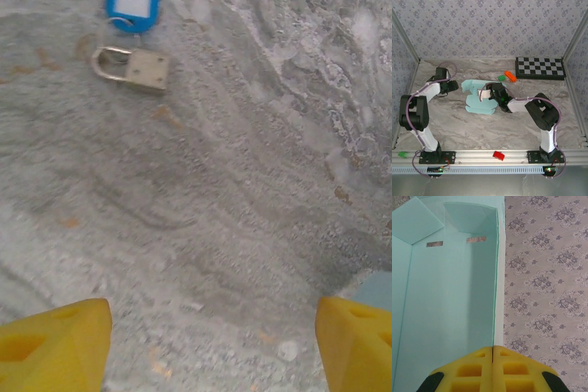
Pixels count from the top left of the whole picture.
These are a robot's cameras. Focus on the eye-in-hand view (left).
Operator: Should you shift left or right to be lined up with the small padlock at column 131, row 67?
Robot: left
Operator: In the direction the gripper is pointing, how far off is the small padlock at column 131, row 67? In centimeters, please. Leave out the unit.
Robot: 8
